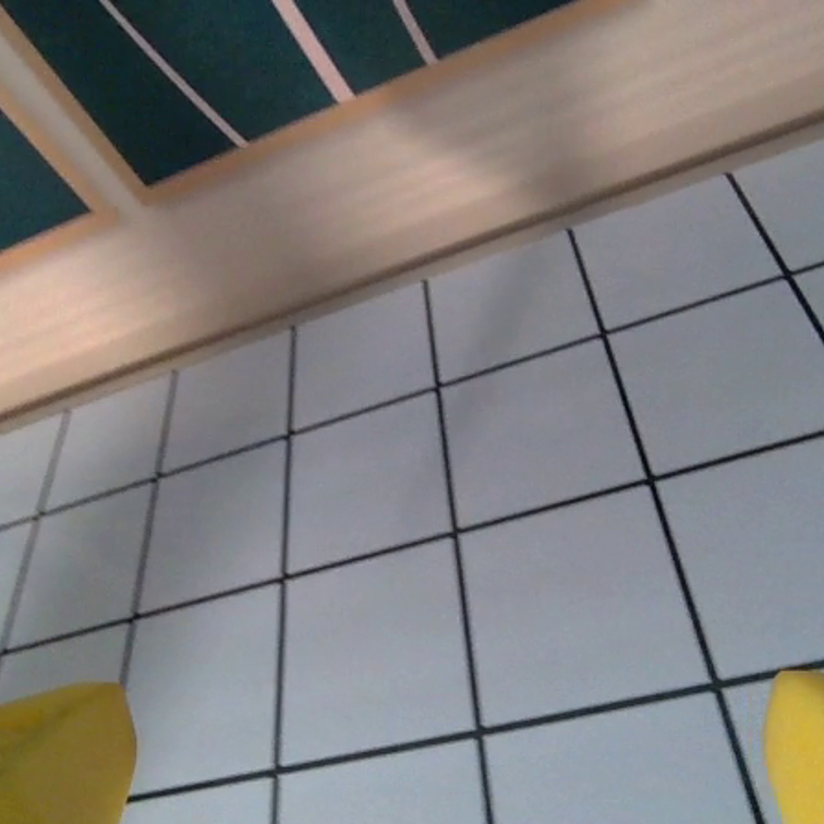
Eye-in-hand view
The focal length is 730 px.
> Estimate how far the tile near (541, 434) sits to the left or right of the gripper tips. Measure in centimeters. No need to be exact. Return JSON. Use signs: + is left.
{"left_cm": -6}
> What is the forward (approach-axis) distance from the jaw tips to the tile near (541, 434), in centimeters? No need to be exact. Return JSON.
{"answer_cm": 28}
